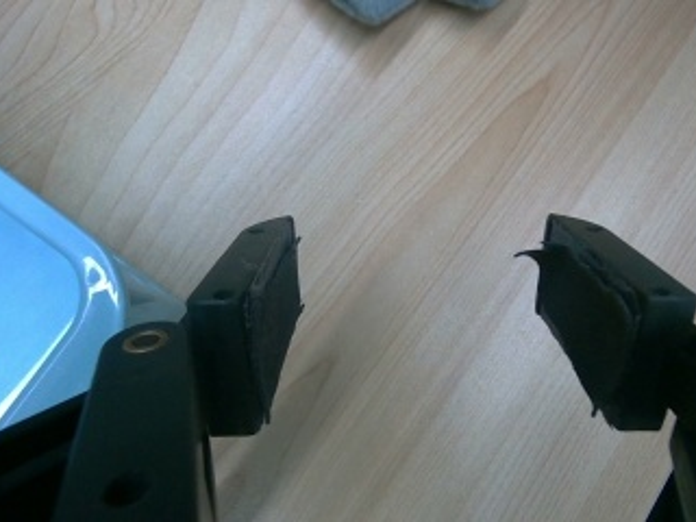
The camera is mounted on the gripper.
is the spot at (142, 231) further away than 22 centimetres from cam no
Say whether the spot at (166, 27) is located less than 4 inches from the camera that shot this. no
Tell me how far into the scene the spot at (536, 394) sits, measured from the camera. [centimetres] 17 centimetres
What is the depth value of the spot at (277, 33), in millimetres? 194 millimetres
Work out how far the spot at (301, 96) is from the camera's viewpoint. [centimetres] 19 centimetres
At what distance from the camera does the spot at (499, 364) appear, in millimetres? 168 millimetres
